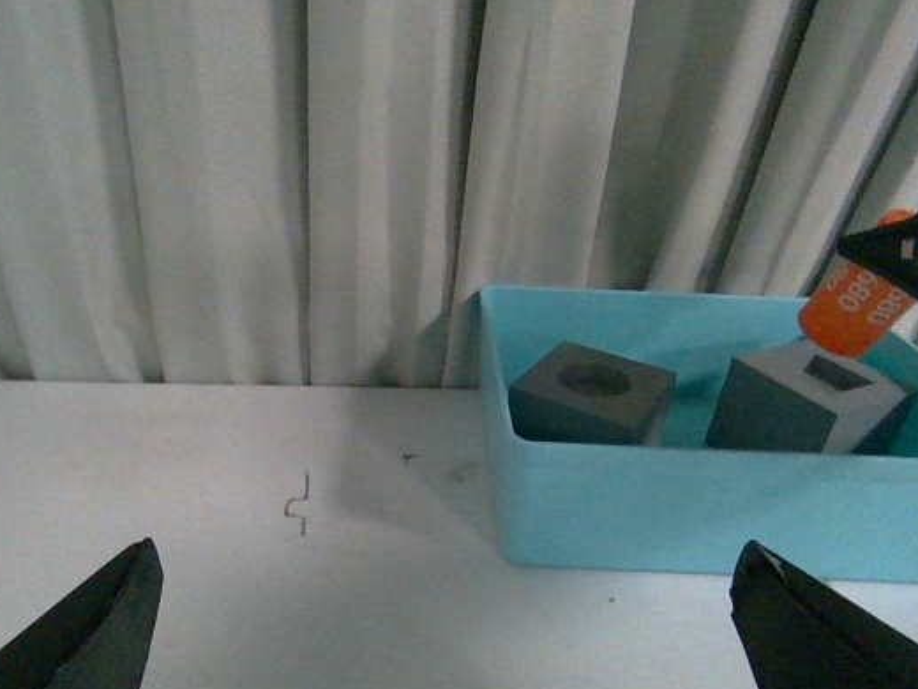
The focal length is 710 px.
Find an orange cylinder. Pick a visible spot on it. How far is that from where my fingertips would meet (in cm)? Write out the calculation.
Where the fingertips would meet: at (430, 549), depth ≈ 10.2 cm
Orange cylinder: at (860, 299), depth ≈ 40.2 cm
Ahead = object depth - fingertip depth = 40.2 - 10.2 = 30.0 cm
Right of the fingertips ≈ 27.4 cm
Down from the fingertips ≈ -8.0 cm
Straight-line distance = √(ahead² + right² + down²) = √(30.0² + 27.4² + (-8.0)²) = 41.4 cm
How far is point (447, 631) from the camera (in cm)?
42.1
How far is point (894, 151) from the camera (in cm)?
53.5
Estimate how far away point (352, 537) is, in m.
0.49
